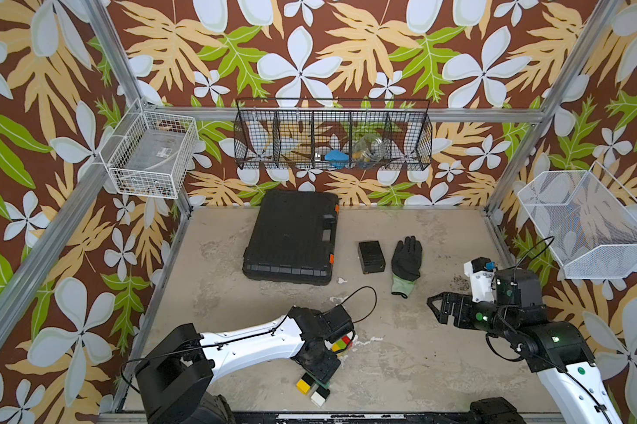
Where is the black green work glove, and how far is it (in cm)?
(406, 261), 105.9 cm
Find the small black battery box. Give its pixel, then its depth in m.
(372, 261), 1.013 m
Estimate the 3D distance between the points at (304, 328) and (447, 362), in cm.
49.2
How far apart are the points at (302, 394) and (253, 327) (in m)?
0.383
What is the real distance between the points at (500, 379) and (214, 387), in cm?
74.7
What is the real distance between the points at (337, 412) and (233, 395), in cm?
26.8
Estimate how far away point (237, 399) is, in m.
0.810
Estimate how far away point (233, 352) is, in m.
0.474
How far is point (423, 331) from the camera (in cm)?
92.6
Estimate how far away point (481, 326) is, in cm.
60.9
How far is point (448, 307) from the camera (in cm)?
64.0
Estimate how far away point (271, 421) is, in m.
0.780
